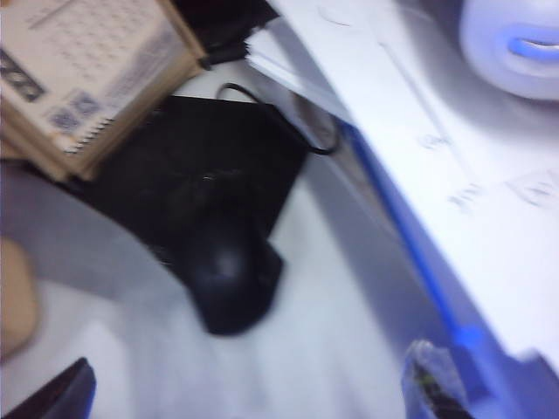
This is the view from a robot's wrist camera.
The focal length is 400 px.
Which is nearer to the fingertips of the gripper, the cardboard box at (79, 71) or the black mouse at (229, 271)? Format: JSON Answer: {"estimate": "black mouse"}
